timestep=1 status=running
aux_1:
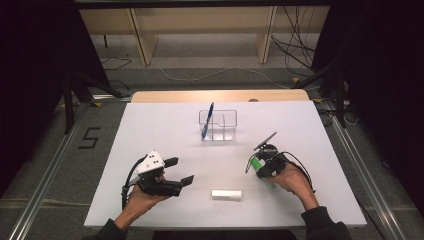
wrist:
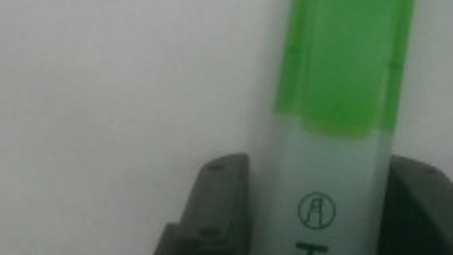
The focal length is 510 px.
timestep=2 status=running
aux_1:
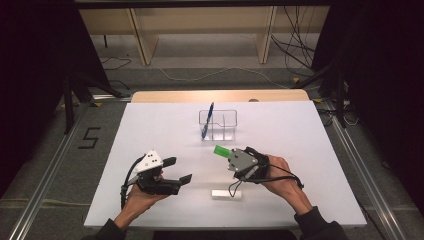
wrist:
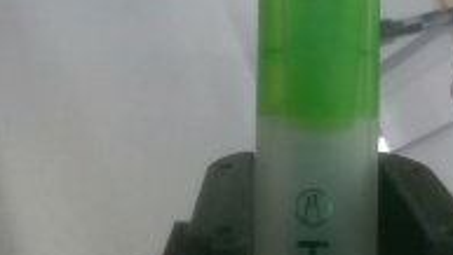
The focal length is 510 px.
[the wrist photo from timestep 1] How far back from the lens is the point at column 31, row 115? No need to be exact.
roughly 0.12m
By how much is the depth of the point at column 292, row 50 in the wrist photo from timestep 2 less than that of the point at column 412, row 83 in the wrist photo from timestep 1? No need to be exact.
0.03m
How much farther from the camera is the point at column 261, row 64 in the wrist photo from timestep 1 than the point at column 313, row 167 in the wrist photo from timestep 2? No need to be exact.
0.03m
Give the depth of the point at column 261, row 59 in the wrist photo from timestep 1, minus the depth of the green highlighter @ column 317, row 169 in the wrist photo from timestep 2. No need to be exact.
0.03m
